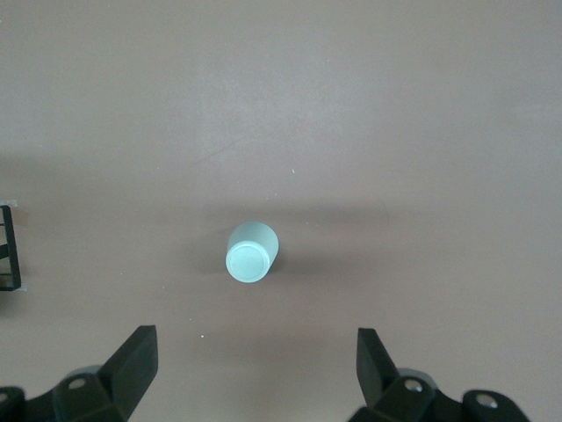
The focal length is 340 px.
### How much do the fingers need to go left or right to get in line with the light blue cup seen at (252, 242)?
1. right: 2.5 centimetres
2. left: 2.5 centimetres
2. left: 2.5 centimetres

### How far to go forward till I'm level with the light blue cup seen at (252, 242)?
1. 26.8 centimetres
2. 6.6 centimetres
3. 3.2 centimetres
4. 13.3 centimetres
1. 26.8 centimetres

